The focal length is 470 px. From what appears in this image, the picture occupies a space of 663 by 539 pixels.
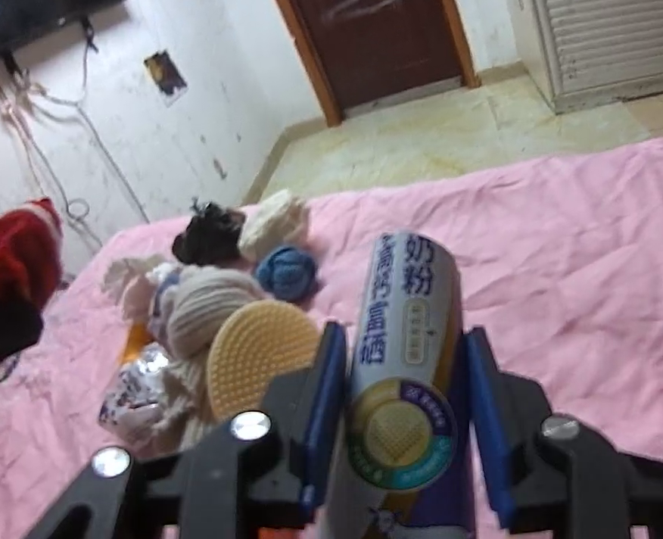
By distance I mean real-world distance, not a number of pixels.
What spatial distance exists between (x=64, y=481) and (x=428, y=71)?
254.8cm

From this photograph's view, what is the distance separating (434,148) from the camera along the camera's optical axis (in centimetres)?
196.3

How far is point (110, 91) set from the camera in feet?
4.60

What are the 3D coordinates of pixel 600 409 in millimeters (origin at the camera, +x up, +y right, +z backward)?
(-57, 102, -154)

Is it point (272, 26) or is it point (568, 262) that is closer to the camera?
point (568, 262)

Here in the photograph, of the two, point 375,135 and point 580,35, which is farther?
point 375,135

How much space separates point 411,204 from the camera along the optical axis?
313 millimetres

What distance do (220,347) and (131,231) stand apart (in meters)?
0.35

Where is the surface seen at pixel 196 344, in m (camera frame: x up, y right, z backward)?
(-0.038, -0.069, -0.228)

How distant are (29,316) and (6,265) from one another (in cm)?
2.0

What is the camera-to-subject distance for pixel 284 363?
22.5 centimetres

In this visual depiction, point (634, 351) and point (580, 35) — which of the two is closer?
point (634, 351)

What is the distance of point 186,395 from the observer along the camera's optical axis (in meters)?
0.22

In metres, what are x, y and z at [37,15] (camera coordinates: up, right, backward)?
(0.702, -0.906, -1.021)

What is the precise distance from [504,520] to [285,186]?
2.25 meters

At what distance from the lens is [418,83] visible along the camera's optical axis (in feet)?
7.96

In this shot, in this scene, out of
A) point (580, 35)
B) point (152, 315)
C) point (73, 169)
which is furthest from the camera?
point (580, 35)

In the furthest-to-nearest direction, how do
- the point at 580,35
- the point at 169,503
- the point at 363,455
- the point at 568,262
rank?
the point at 580,35 > the point at 568,262 > the point at 363,455 > the point at 169,503

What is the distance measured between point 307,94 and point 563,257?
2557mm

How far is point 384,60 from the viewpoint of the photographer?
93.21 inches

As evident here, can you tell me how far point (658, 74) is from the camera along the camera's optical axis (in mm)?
1534

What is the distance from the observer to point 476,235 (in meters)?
0.26

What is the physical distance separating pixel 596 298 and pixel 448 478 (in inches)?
5.49
